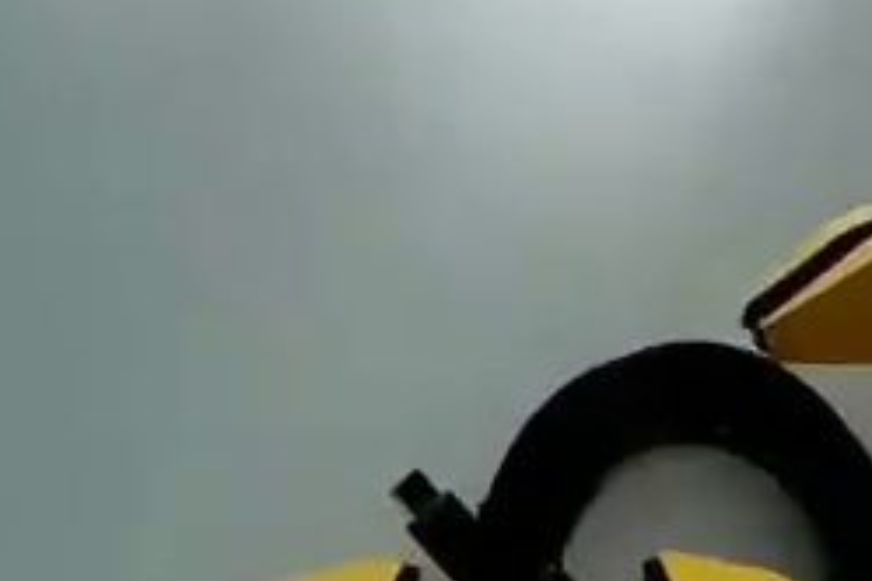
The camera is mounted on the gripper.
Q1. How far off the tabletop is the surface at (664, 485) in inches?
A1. ~0.0 in

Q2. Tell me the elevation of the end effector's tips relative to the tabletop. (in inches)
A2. ~0.9 in

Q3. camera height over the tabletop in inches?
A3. ~5.7 in

